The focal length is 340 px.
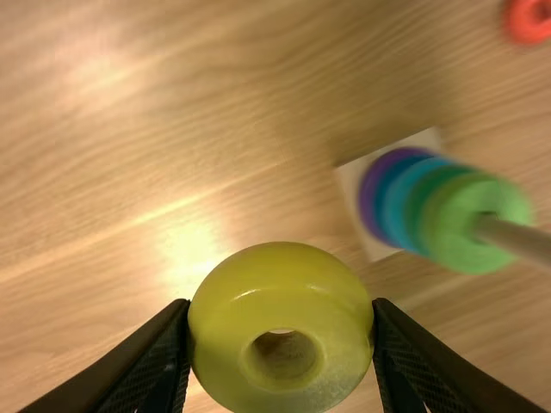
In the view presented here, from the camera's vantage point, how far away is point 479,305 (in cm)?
31.3

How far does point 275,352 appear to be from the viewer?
0.090 m

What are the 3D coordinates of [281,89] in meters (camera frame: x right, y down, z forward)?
(0.002, -0.091, 0.266)

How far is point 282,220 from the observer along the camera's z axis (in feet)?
0.937

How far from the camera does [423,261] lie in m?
0.301

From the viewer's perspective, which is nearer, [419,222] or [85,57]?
[419,222]

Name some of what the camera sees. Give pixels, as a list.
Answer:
- yellow ring [281, 379]

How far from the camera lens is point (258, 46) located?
258 millimetres

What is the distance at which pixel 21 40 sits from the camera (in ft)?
0.810

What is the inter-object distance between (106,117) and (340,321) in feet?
0.836

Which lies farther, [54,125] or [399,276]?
[399,276]

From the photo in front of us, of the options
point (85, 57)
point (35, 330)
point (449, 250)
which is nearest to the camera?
point (449, 250)

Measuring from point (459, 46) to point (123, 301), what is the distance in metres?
0.351

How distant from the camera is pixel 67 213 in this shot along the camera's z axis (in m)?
0.273

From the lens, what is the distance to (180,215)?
0.915ft

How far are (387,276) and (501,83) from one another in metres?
0.188

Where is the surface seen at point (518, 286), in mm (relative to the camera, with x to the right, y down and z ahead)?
(225, 77, 312)

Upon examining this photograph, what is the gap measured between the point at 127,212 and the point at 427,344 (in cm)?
26.1
